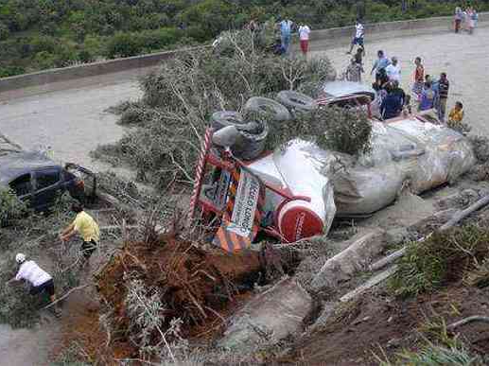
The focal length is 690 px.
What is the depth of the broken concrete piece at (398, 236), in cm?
985.2
